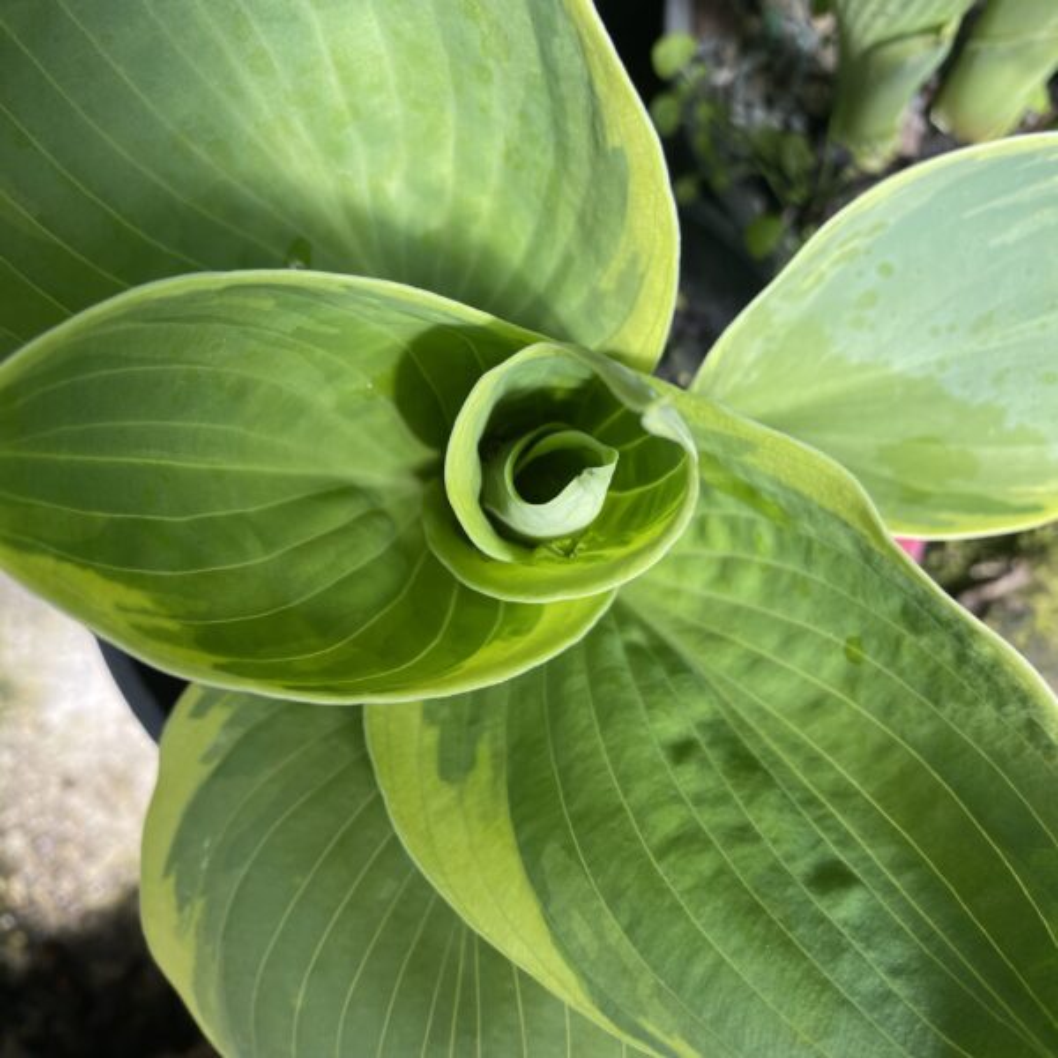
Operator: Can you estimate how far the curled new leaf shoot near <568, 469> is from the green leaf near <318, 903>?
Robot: approx. 14.6 cm
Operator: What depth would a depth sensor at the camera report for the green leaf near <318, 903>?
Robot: approx. 45.3 cm
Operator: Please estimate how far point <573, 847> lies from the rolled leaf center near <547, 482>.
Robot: approx. 8.9 cm
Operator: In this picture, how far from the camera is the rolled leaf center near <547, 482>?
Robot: approx. 40.7 cm
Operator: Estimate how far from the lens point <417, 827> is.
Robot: approx. 40.4 cm
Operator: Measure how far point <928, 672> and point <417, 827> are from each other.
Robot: approx. 12.9 cm
